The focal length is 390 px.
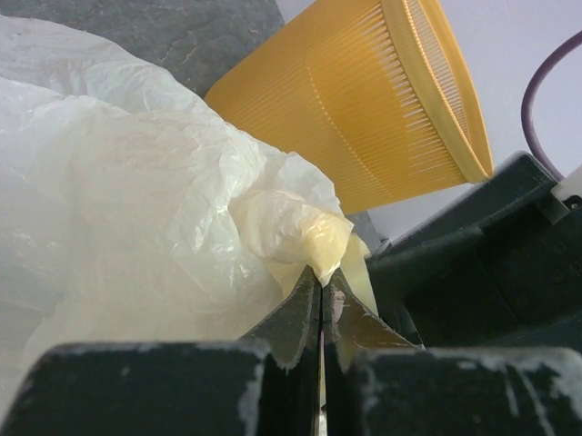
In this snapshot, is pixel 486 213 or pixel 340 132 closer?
pixel 486 213

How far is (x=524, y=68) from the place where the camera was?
2.159 ft

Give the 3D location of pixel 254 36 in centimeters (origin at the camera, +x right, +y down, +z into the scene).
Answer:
(-6.3, -31.5, 69.0)

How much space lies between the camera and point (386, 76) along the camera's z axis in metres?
0.329

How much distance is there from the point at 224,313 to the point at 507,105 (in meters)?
0.723

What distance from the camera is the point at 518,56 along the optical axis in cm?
65.6

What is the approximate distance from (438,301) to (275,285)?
86 millimetres

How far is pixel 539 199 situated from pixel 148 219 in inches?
6.65

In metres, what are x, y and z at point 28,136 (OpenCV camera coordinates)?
(-0.137, -0.043, 0.218)

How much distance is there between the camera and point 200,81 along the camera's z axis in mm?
548

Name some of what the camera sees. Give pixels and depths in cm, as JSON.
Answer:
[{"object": "bag", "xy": [163, 209], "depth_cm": 16.7}]

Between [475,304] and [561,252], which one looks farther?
[475,304]

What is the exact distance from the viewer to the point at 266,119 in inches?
16.13

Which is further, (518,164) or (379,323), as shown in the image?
(518,164)

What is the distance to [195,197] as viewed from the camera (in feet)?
0.538

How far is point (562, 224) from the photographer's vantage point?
15.9cm

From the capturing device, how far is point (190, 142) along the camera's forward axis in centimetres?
17.6

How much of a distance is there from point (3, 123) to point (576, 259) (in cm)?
28.7
